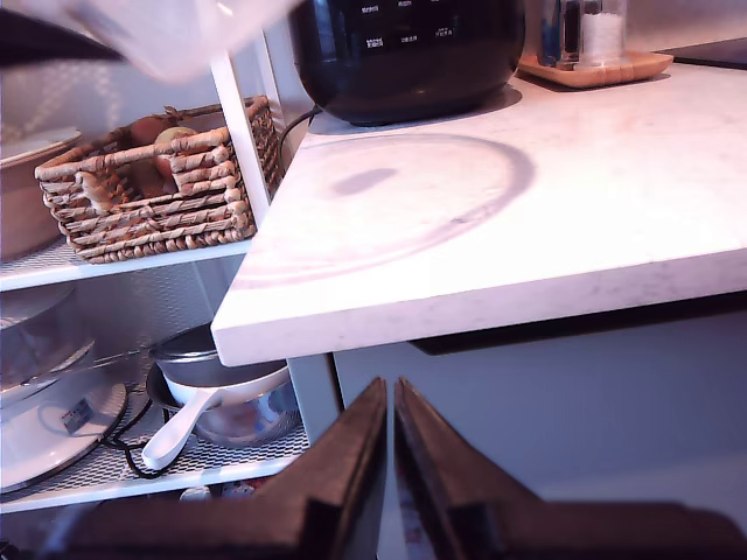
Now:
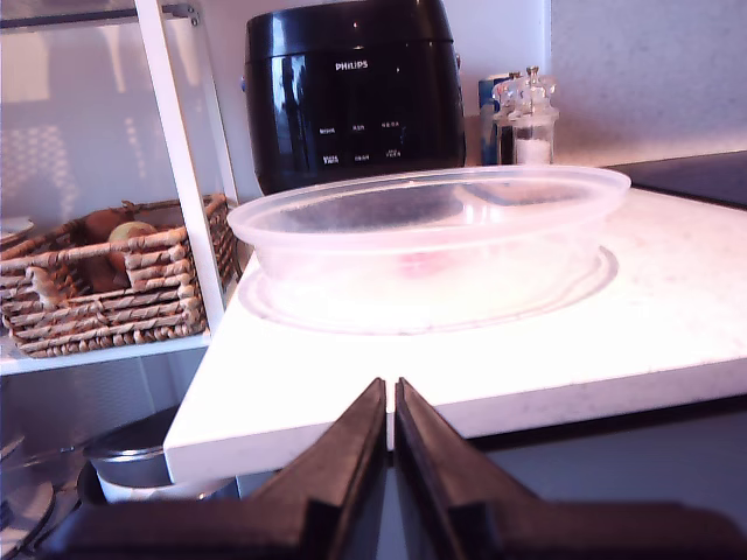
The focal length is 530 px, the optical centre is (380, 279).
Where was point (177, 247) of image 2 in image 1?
[221, 148]
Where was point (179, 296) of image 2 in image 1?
[226, 200]
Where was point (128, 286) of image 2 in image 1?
[176, 190]
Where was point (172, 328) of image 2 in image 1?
[221, 233]
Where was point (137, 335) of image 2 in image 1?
[188, 240]
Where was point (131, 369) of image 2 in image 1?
[187, 274]
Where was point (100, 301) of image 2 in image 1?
[150, 206]
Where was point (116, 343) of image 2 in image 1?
[169, 248]
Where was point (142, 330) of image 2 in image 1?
[193, 235]
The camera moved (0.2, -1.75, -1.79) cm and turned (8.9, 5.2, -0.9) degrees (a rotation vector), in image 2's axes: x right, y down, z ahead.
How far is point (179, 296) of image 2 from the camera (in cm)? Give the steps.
In image 1: (226, 200)
Lens distortion: small
Without the rotation = (226, 200) rotated by (-8.9, -5.2, 0.9) degrees = (175, 279)
Parallax in y = 279 - 296 = -17 px
Pixels from centre = 279 - 279 = 0 px
Depth = (focal length * move down - pixels from centre * move ahead) / parallax = (530 * (-1.75) - 0 * (-1.79)) / (-17) = (-927.5 - 0) / (-17) = -927.5 / (-17) = 54.6 cm
